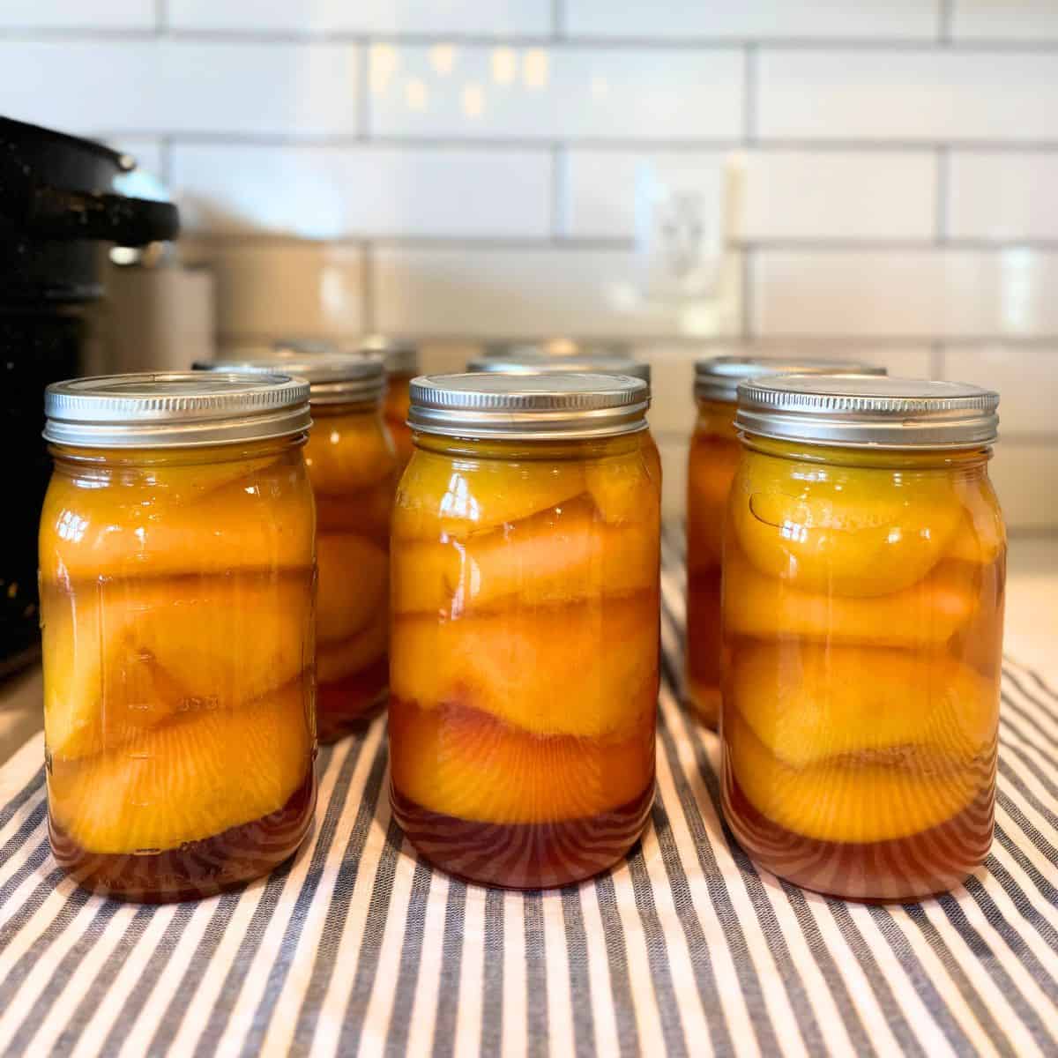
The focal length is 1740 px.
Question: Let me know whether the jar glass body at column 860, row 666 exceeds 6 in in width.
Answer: No

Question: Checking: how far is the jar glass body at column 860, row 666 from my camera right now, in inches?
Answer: 23.4 in

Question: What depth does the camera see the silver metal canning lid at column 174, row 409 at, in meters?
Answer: 0.576 m

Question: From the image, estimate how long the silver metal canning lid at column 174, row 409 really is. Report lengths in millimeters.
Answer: 88 mm

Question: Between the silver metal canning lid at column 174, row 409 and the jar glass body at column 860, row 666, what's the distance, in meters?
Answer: 0.248 m

